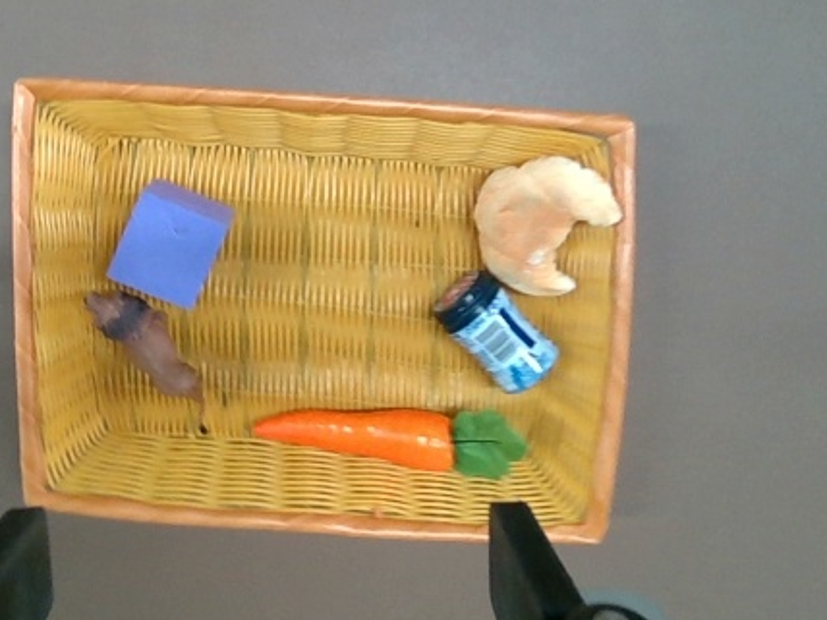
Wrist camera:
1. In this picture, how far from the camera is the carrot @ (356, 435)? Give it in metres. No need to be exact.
0.53
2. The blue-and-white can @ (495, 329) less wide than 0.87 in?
No.
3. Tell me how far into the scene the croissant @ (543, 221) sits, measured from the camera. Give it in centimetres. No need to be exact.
48
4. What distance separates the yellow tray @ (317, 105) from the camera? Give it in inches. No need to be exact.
18
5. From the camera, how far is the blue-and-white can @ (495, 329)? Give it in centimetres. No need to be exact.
50
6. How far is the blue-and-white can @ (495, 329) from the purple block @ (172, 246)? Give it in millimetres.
220
